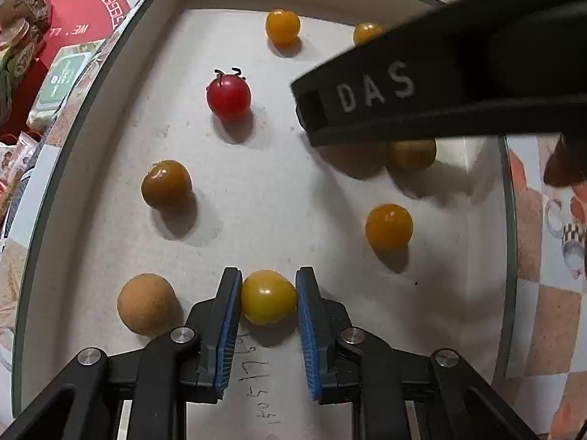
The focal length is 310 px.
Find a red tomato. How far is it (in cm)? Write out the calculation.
Pixel: (226, 93)
Edge pixels: (206, 96), (250, 91)
Span in pixels = sqrt((250 - 206)**2 + (96 - 91)**2) = 44 px
Real span ~ 2.1 cm
Distance = focal length * real span / span in pixels = 310 * 2.1 / 44 = 14.8 cm
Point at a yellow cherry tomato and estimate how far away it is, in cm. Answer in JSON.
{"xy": [267, 294], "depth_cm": 10.9}
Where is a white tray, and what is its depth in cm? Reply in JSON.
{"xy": [279, 204], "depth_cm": 14.1}
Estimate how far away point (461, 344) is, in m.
0.12
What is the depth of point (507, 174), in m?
0.12
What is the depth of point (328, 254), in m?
0.13
